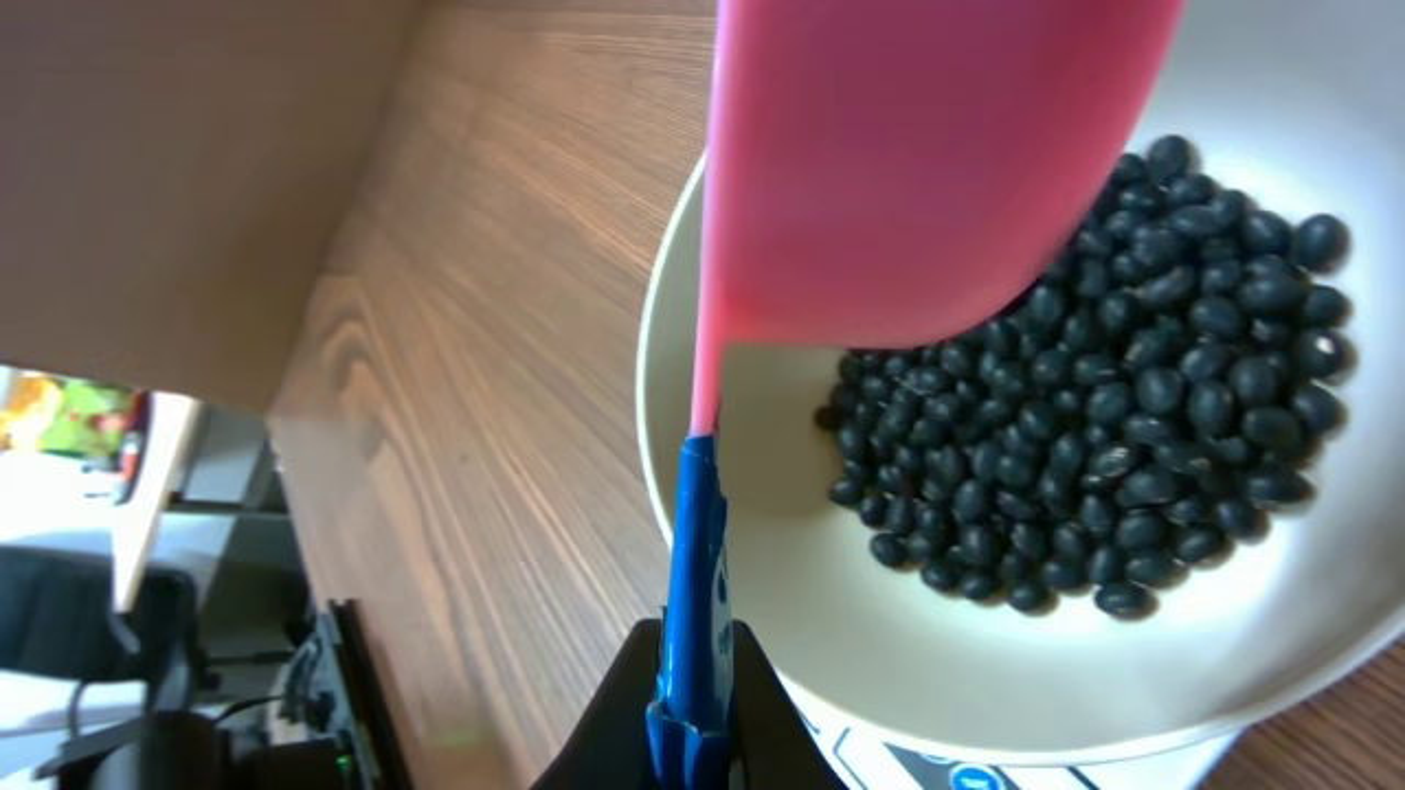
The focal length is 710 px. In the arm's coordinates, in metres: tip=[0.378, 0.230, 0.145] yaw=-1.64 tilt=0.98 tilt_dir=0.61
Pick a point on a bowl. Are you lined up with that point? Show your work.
Bowl: pixel (988, 683)
Spot straight below the gripper: (975, 632)
Offset right in the image ≈ 0.009 m
Offset up in the image ≈ -0.008 m
Image right, in the arm's axes = (cos(yaw), sin(yaw)) = (cos(-1.64), sin(-1.64)) = (-0.069, -0.998)
Image up, in the arm's axes = (-sin(yaw), cos(yaw)) = (0.998, -0.069)
Move = offset right × image right + offset up × image up = 0.009 × (-0.069, -0.998) + (-0.008) × (0.998, -0.069) = (-0.009, -0.008) m
Target = tip + move = (0.378, 0.230) + (-0.009, -0.008) = (0.369, 0.222) m
Distance to move = √((-0.009)² + (-0.008)²) = 0.012 m
Lined up (within 0.02 m)? 0.012 < 0.02, so yes
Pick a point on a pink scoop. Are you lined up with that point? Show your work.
Pink scoop: pixel (925, 119)
Spot straight below the gripper: (975, 632)
Offset right in the image ≈ 0.042 m (measured parallel to the ground, though from here the point appears left of the landing spot)
Offset up in the image ≈ 0.058 m
Image right, in the arm's axes = (cos(yaw), sin(yaw)) = (cos(-1.64), sin(-1.64)) = (-0.069, -0.998)
Image up, in the arm's axes = (-sin(yaw), cos(yaw)) = (0.998, -0.069)
Move = offset right × image right + offset up × image up = 0.042 × (-0.069, -0.998) + 0.058 × (0.998, -0.069) = (0.055, -0.046) m
Target = tip + move = (0.378, 0.230) + (0.055, -0.046) = (0.433, 0.184) m
Distance to move = √(0.055² + (-0.046)²) = 0.072 m
Lined up (within 0.02 m)? 0.072 ≥ 0.02, so no
